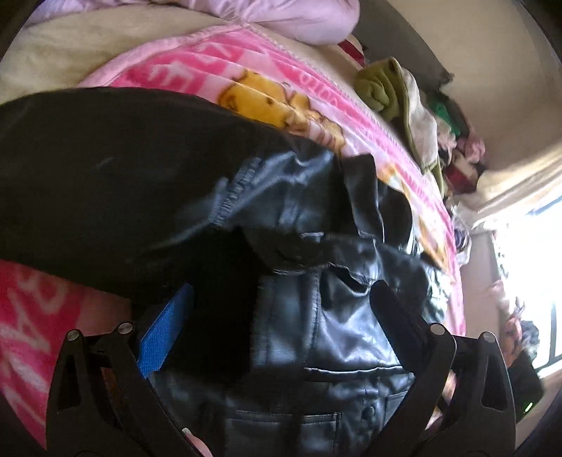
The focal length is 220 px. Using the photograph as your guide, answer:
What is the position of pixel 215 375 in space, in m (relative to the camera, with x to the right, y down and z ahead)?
(-0.041, 0.095, 0.108)

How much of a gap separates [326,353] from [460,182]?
1.97 metres

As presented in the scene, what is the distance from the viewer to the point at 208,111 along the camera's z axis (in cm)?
15.6

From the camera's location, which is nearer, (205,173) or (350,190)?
(205,173)

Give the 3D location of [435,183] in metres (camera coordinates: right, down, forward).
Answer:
(0.734, -0.194, 0.831)

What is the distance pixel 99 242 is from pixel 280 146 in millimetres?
153

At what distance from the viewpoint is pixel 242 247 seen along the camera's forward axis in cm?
13.8

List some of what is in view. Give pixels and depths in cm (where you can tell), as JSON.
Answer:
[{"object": "bright window", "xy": [526, 264]}, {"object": "black leather jacket", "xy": [333, 334], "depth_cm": 13.4}, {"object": "pink blanket", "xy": [197, 59], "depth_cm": 20.1}]

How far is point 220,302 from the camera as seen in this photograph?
12.2 cm

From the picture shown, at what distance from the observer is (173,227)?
11.0 cm

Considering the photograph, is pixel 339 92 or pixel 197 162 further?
pixel 339 92

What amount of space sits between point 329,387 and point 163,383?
0.446 ft

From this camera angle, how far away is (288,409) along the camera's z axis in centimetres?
12.0

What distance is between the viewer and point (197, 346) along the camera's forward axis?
11.0 cm

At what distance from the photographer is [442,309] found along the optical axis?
26.2 cm

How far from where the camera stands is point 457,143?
47.10 inches

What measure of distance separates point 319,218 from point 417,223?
349 mm

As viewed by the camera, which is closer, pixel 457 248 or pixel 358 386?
pixel 358 386
